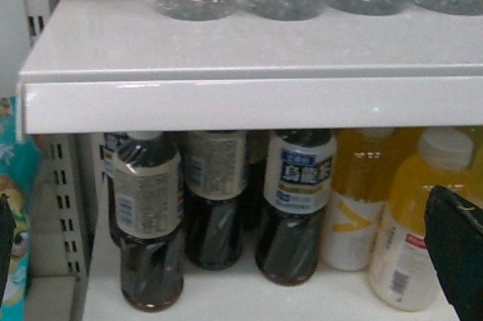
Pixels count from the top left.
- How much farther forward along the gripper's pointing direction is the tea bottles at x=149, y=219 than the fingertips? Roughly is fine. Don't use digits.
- Twenty-five centimetres.
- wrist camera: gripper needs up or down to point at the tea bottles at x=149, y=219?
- Down.
